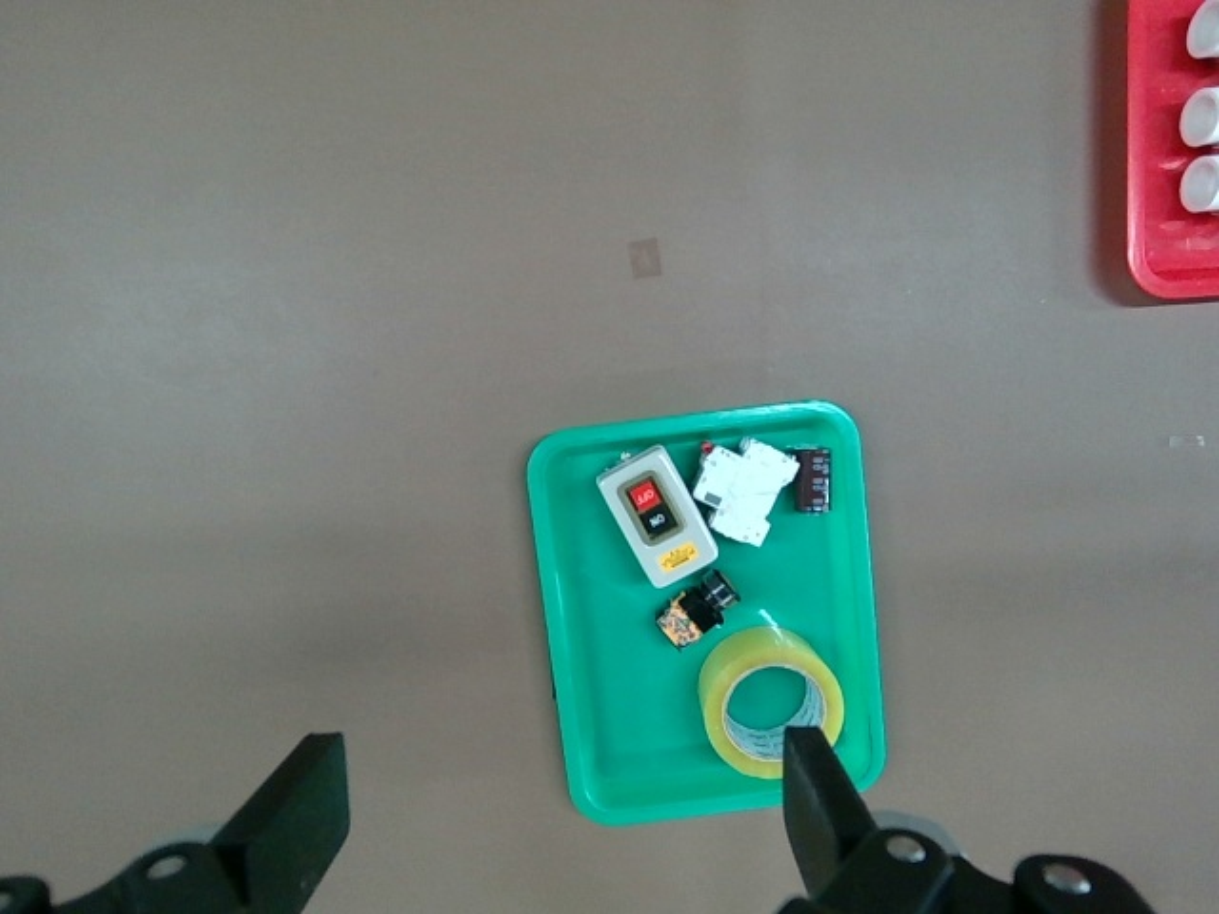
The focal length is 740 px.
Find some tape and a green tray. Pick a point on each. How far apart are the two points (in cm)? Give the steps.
Tape: at (751, 751), depth: about 58.8 cm
Green tray: at (640, 760), depth: about 63.3 cm
Difference in the image plane: about 9.0 cm
Depth difference = 63.3 - 58.8 = 4.5 cm
Distance = sqrt(difference in the image plane^2 + depth difference^2) = sqrt(9.0^2 + 4.5^2) = 10.1 cm
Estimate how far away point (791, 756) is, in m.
0.140
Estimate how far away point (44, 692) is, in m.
0.619
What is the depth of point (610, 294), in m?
0.587
